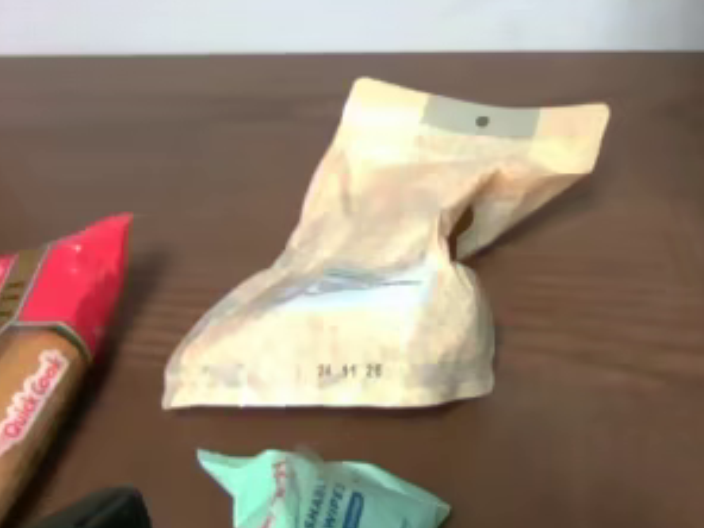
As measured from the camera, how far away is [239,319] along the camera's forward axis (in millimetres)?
337

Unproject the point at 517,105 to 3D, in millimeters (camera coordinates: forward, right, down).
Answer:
(526, 115, -110)

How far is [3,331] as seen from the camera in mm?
349

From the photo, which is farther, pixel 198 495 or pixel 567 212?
pixel 567 212

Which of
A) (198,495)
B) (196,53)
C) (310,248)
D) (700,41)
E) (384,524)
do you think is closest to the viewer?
(384,524)

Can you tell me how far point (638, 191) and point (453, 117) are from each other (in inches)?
4.50

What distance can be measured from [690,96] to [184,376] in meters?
0.376

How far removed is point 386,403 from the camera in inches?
12.05

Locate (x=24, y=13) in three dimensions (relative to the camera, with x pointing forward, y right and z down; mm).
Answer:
(706, -263, -208)

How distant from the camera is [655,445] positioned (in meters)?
0.285

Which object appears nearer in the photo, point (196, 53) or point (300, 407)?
point (300, 407)

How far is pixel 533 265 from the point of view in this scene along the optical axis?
0.385 metres

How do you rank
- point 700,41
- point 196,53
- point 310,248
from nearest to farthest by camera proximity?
point 310,248, point 700,41, point 196,53

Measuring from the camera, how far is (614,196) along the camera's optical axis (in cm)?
42.1

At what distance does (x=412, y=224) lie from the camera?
0.350 metres

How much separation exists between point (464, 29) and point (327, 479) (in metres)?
0.445

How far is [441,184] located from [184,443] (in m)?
0.163

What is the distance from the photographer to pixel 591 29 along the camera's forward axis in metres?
0.571

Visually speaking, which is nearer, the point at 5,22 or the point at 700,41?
the point at 700,41

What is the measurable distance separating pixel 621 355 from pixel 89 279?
0.238 m

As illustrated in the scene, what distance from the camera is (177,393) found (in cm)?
33.7

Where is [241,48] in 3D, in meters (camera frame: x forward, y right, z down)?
(0.668, -0.087, -0.177)

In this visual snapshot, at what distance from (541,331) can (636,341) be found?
4.4cm
